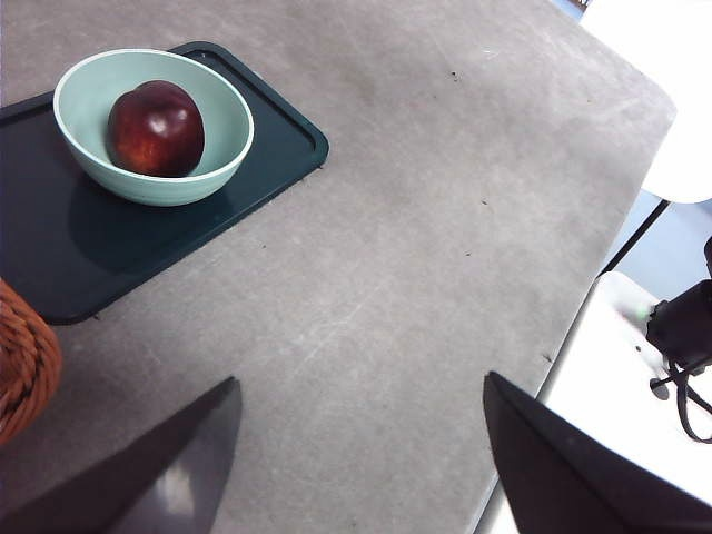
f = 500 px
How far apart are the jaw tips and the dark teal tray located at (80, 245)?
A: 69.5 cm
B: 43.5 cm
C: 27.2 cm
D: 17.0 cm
C: 27.2 cm
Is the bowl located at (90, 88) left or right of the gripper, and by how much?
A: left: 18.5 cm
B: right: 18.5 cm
A: left: 18.5 cm
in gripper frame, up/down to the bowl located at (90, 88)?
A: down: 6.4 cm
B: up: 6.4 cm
B: up: 6.4 cm
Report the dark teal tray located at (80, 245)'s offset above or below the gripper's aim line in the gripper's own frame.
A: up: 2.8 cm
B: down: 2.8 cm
B: down: 2.8 cm
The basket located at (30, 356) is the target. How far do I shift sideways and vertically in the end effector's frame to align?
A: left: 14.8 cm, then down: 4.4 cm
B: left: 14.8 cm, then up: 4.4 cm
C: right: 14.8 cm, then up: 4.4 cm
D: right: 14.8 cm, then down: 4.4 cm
A: left: 14.8 cm, then down: 4.4 cm
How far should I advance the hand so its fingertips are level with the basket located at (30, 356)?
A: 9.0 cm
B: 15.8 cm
A: 9.0 cm
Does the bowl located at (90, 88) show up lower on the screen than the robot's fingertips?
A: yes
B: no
B: no
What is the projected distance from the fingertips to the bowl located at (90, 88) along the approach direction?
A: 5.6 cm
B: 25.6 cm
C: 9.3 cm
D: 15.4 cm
B: 25.6 cm
